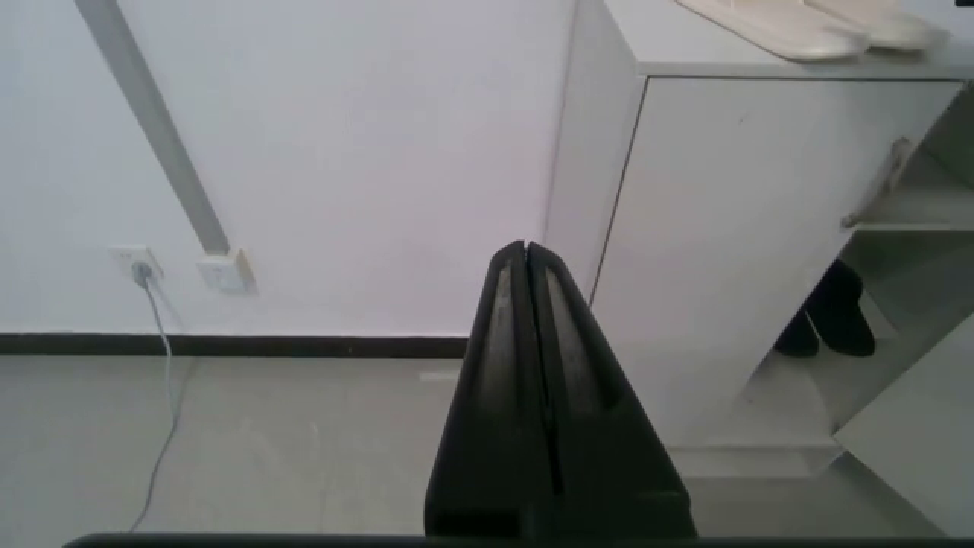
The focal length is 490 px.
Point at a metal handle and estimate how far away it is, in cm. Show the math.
Position in the image: (901, 152)
Endpoints: (853, 228), (910, 142)
Apparent size = √((910 − 853)² + (228 − 142)²) = 103 px
Real size ≈ 7.1 cm
Depth = focal length × real size / apparent size = 490 × 7.1 / 103 = 33.8 cm
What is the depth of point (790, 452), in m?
0.77
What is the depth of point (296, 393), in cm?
81.8
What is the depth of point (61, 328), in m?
0.81
